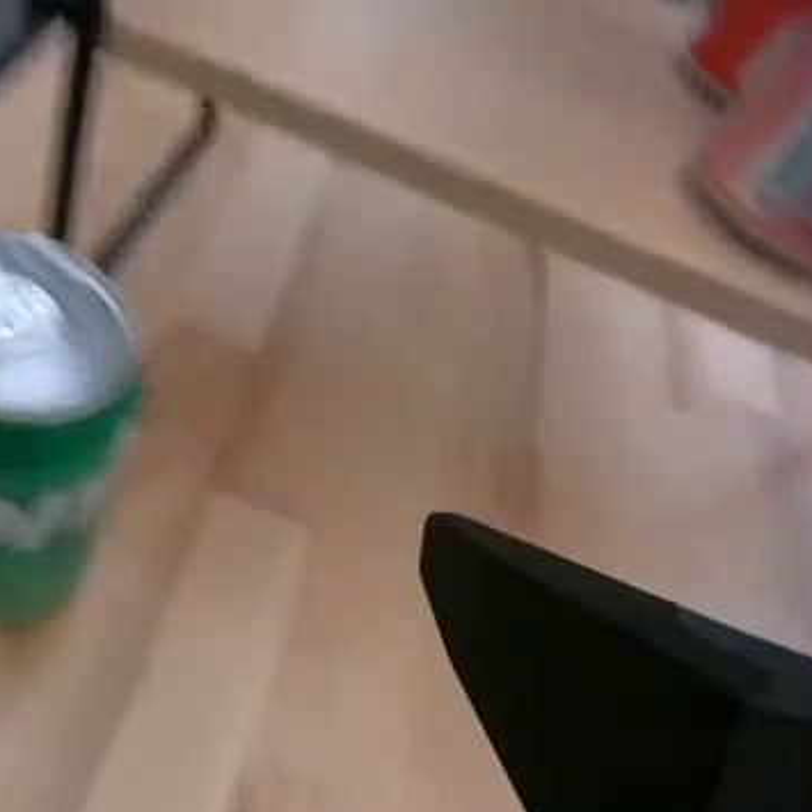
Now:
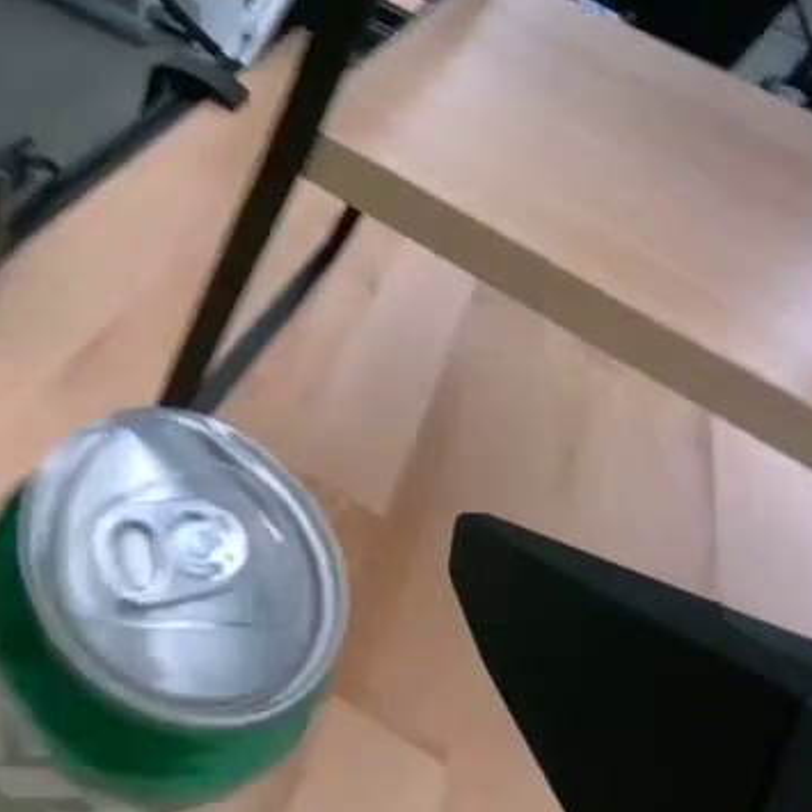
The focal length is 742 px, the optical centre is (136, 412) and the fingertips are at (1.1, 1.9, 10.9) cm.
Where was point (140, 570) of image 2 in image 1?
out of view
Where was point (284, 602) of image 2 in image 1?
[87, 346]
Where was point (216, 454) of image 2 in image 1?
[35, 254]
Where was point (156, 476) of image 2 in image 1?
out of view
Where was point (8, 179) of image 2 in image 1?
out of view
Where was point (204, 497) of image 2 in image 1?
[24, 281]
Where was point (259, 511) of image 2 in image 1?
[68, 289]
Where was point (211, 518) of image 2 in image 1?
[28, 293]
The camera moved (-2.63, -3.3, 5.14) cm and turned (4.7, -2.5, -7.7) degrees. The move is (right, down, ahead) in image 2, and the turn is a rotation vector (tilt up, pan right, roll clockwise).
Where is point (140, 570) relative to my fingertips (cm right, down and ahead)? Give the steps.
Same point in image 1: out of view, so can't triangulate
Estimated depth ≈ 11.4 cm
Right of the camera = (x − centre x) × depth / focal length = (140 − 136) × 11.4 / 742 = 0.1 cm
Down from the camera = (y − centre y) × depth / focal length = (570 − 412) × 11.4 / 742 = 2.4 cm
From the fingertips = (right, down, depth) − fingertips = (0.1, 2.4, 11.4) − (1.1, 1.9, 10.9) = (-1.0, 0.5, 0.5) cm
Between the fingers? yes
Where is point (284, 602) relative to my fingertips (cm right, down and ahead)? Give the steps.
Same point in image 1: (87, 346)
Lens distortion: small
With the camera's turn undone = (87, 346) rotated by (-4.7, 2.5, 7.7) degrees = (125, 403)
Shift in y = 403 − 602 = -199 px
Pixels from centre = 403 − 412 = -9 px
Depth = (focal length × move down − pixels from centre × move ahead) / shift = (742 × (-3.3) − (-9) × 5.14) / (-199) = (-2448.6 − (-46.26)) / (-199) = -2402.34 / (-199) = 12.1 cm
Right of the camera = (x − centre x) × depth / focal length = (284 − 136) × 12.1 / 742 = 2.4 cm
Down from the camera = (y − centre y) × depth / focal length = (602 − 412) × 12.1 / 742 = 3.1 cm
From the fingertips = (right, down, depth) − fingertips = (2.4, 3.1, 12.1) − (1.1, 1.9, 10.9) = (1.3, 1.2, 1.2) cm
Between the fingers? maybe
